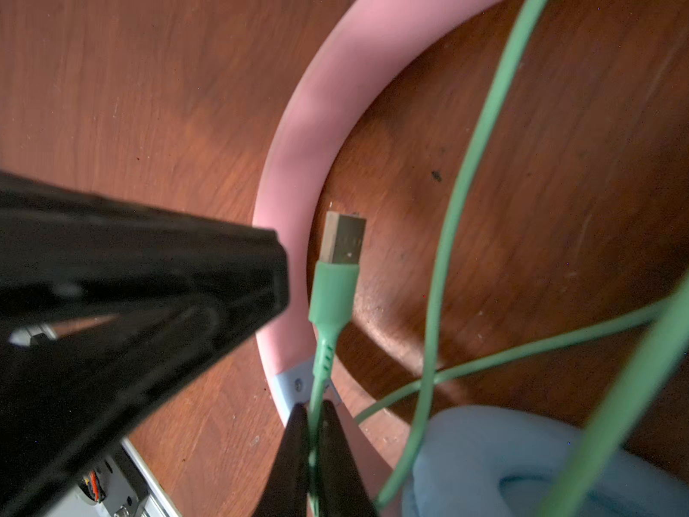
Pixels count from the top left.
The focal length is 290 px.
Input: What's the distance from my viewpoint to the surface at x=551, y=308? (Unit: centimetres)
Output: 10.4 centimetres
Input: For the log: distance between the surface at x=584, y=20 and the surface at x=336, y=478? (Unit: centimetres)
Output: 13.0 centimetres
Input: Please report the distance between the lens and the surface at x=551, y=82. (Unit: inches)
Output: 3.7 inches
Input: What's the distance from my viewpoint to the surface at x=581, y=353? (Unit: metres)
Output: 0.103 metres
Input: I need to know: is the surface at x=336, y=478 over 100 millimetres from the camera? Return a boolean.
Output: false
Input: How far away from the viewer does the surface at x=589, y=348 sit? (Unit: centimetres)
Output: 10.2 centimetres
